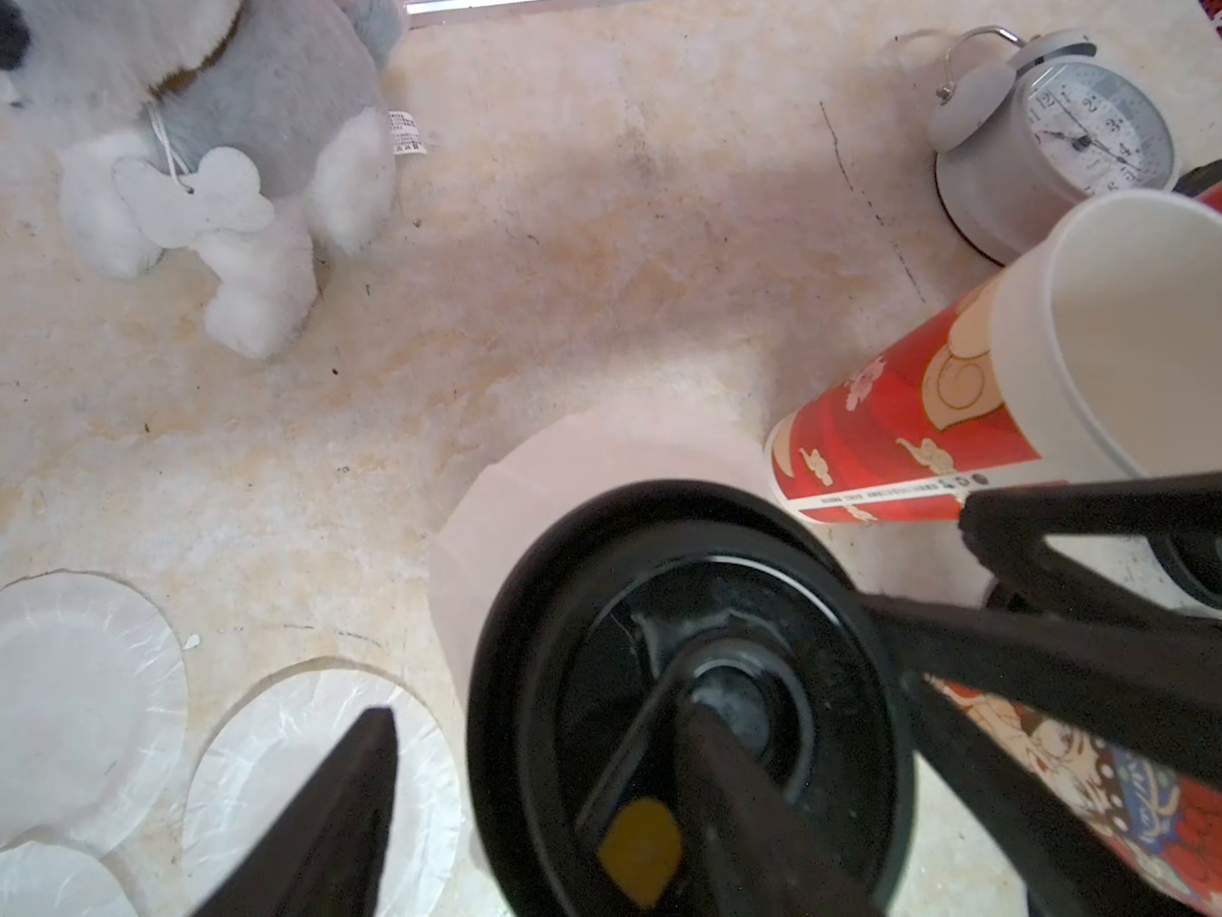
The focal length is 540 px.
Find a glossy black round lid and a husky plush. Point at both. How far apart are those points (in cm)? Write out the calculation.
Glossy black round lid: at (676, 596), depth ≈ 9.6 cm
Husky plush: at (160, 58), depth ≈ 16.5 cm
Gap in the image plane ≈ 19.2 cm
Depth gap = 16.5 − 9.6 = 6.9 cm
Distance = √(gap in the image plane² + depth gap²) = √(19.2² + 6.9²) = 20.4 cm
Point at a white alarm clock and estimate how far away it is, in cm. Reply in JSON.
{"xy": [1047, 132], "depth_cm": 31.8}
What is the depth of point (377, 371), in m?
0.296
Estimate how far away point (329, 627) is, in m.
0.264
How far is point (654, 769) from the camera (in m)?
0.092
